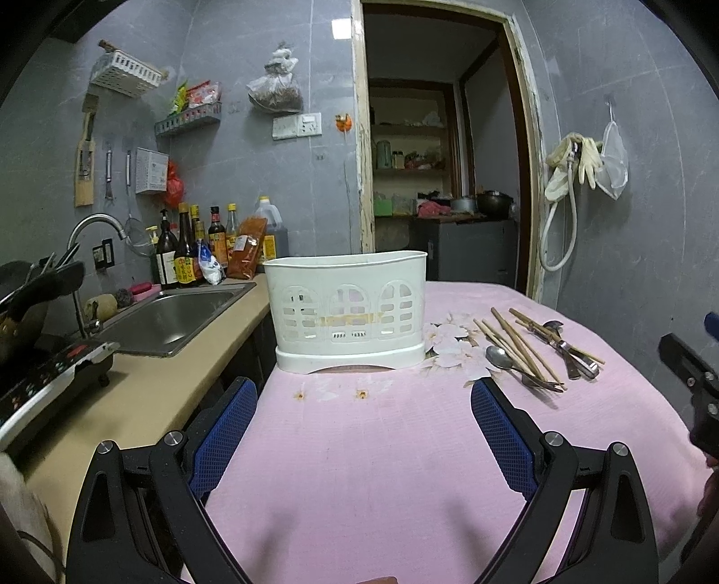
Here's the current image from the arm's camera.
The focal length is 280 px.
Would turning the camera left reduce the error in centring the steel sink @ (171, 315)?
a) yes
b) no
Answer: a
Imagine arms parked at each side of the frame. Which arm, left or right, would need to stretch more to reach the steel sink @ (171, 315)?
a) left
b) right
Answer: b
